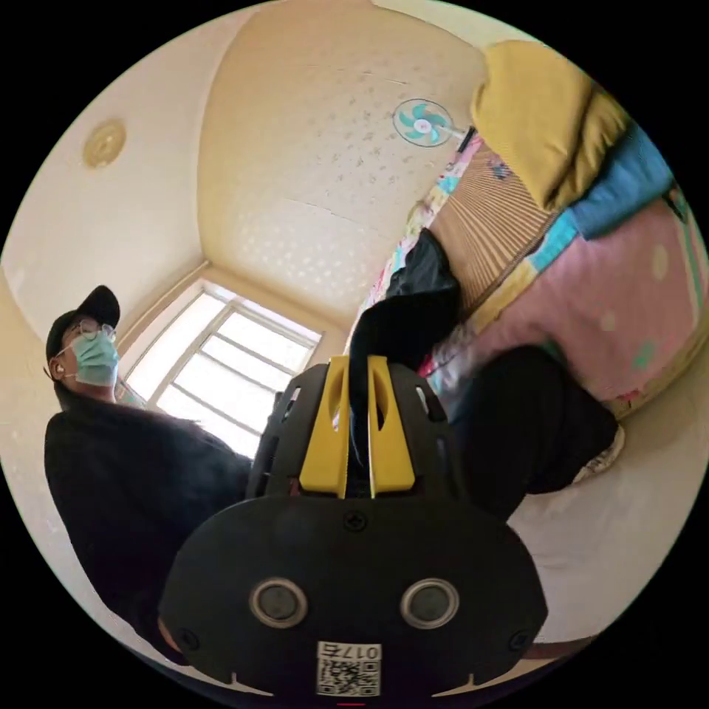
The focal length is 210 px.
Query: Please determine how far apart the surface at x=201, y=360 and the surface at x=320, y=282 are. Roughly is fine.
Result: 187 centimetres
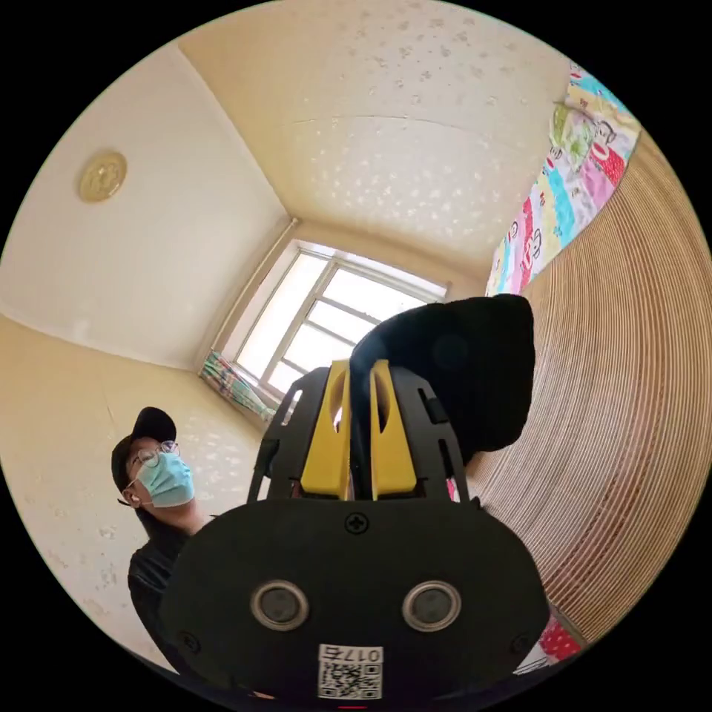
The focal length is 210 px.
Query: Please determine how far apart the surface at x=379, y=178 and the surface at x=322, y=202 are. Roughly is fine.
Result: 90 centimetres
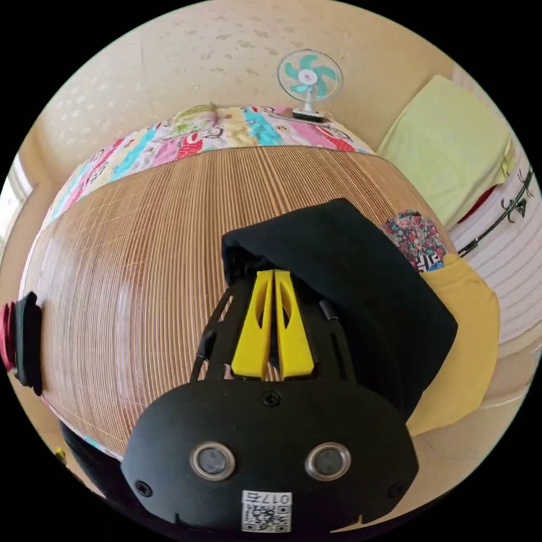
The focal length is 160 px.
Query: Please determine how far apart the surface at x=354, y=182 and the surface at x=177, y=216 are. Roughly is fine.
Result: 54 centimetres
